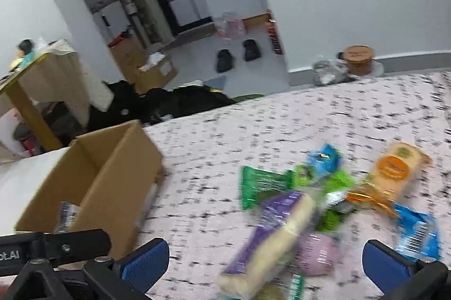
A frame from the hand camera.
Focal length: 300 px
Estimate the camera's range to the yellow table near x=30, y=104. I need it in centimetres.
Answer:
92.6
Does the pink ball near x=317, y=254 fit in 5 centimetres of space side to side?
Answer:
Yes.
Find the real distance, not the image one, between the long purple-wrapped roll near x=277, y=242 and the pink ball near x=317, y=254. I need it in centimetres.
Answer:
3.8
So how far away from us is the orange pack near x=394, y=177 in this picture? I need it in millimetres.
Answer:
256
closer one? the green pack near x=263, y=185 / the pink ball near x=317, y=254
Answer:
pink ball
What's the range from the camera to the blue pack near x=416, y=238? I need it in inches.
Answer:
8.5
